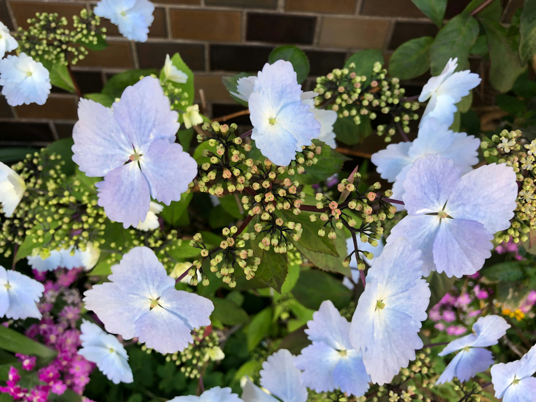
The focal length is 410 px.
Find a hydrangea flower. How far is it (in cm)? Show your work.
Location: (132, 151)
Opposite edges: (125, 89), (144, 220)
Size in pixels = √((144 − 125)² + (220 − 89)²) = 132 px
True size ≈ 5.4 cm
Distance from the camera = focal length × true size / size in pixels = 410 × 5.4 / 132 = 16.8 cm
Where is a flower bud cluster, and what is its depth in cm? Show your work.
Location: (366, 98)
Opposite edges: (317, 82), (417, 115)
Size in pixels = √((417 − 317)² + (115 − 82)²) = 105 px
True size ≈ 6.2 cm
Distance from the camera = focal length × true size / size in pixels = 410 × 6.2 / 105 = 24.2 cm
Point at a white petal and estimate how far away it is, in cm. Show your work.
Location: (485, 197)
Opposite edges: (449, 214), (515, 181)
Size in pixels = √((515 − 449)² + (214 − 181)²) = 74 px
True size ≈ 3.2 cm
Distance from the camera = focal length × true size / size in pixels = 410 × 3.2 / 74 = 17.7 cm
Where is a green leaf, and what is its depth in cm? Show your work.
Location: (502, 57)
Opposite edges: (493, 21), (509, 90)
Size in pixels = √((509 − 493)² + (90 − 21)²) = 71 px
True size ≈ 4.5 cm
Distance from the camera = focal length × true size / size in pixels = 410 × 4.5 / 71 = 26.0 cm
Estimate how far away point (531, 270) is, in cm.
29.9
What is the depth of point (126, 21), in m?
0.24
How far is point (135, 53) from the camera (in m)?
0.37
